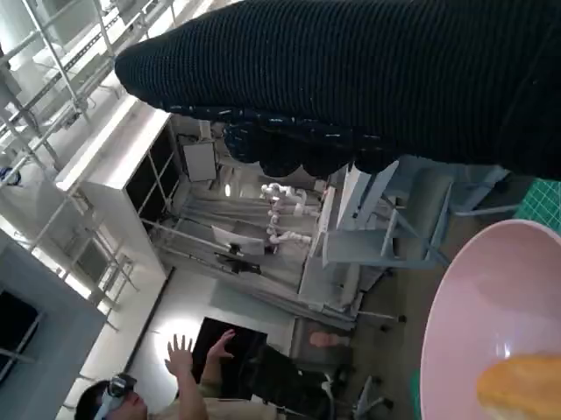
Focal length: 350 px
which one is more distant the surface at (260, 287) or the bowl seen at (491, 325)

The surface at (260, 287).

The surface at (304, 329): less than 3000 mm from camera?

no

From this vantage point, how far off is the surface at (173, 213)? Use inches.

180.7 in.

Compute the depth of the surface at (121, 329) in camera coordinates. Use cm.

About 407.8 cm.

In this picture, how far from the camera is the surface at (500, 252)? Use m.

It's roughly 0.270 m from the lens.

